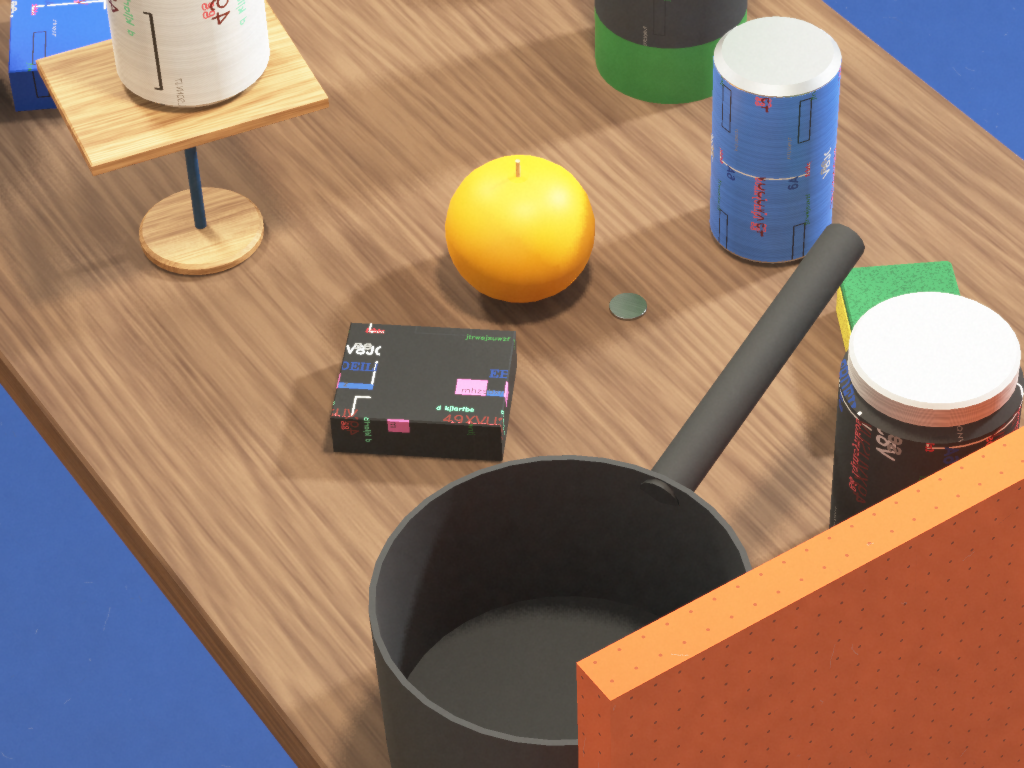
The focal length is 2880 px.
1. What's the range from the camera to the coin at column 628, row 306? I need it in feet. Leave out the unit.
5.0
2. Distance between the pot at column 563, row 564 and the coin at column 628, row 306 please
I need it in feet. Leave out the unit.
0.7
3. Between the box at column 424, row 391 and the point at column 931, row 109, how far is it? I need it in feet. Leave out the unit.
1.2
4. The can at column 773, row 138 is how far from the point at column 494, row 486? I need it in feet. Leave out the unit.
0.9
5. What depth would a depth sensor at the camera report for the pot at column 563, row 564? I need it in feet. Leave out the unit.
4.5
